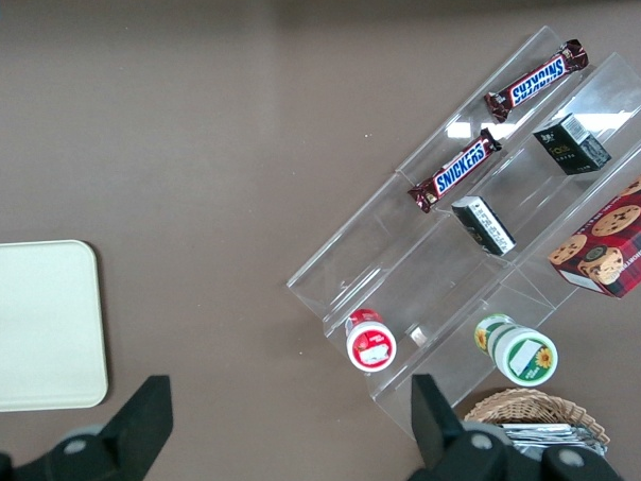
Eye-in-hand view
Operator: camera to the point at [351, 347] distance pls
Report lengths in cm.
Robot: Around 42.7cm.
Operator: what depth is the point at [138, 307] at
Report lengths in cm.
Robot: I'd estimate 61.4cm.
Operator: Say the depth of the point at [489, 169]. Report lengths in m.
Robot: 0.575m or so.
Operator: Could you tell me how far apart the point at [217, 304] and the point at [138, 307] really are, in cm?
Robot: I'd say 11.3cm.
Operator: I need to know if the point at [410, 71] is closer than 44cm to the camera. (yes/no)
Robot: No.
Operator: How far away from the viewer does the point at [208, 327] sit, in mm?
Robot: Close to 618mm.
